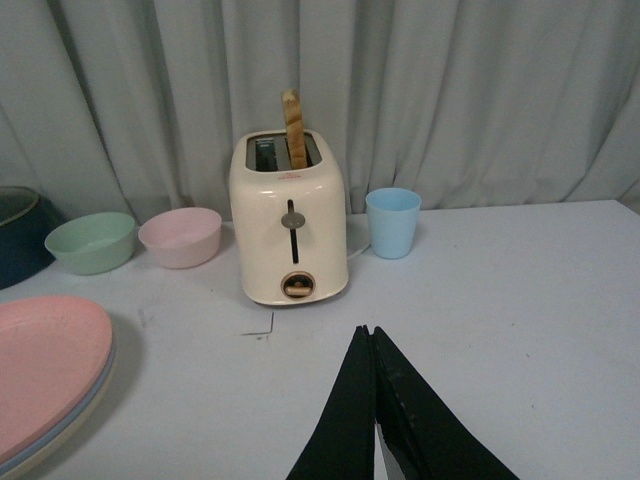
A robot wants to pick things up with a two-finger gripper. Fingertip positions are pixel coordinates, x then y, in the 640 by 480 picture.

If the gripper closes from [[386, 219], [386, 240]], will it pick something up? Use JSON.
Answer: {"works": true}

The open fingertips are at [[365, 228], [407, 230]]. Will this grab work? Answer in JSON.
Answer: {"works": false, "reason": "finger_hits_object"}

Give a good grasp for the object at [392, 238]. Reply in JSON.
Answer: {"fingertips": [[359, 224], [424, 228]]}

